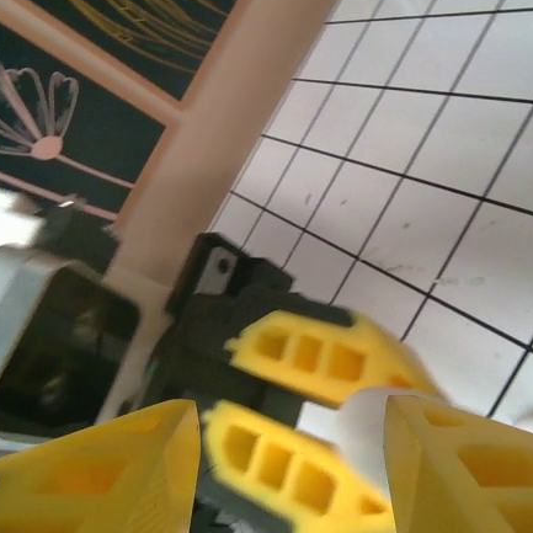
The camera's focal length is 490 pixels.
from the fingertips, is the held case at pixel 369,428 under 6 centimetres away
yes
